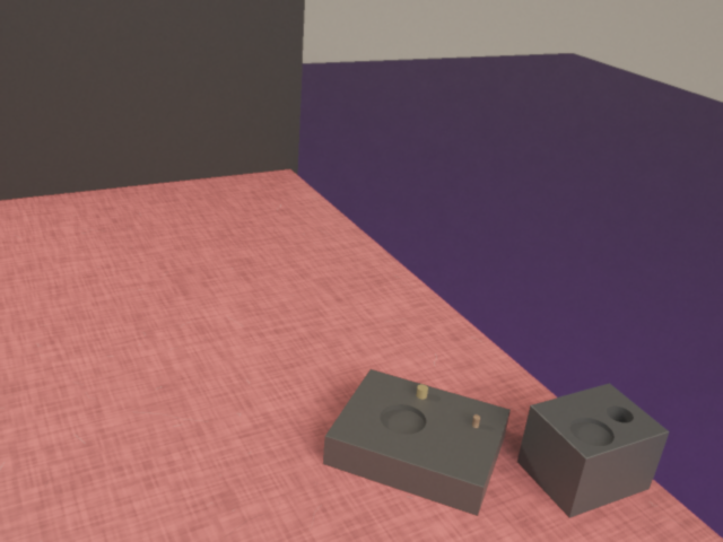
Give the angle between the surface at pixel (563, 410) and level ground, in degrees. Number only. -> 0
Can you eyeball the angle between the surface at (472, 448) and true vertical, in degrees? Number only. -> 90
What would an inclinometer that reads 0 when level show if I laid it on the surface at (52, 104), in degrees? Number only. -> 90
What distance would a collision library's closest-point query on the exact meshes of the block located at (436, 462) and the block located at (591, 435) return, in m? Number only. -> 0.015
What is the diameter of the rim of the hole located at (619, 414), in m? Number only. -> 0.019
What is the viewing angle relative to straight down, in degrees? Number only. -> 62
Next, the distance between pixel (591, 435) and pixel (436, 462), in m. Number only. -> 0.112
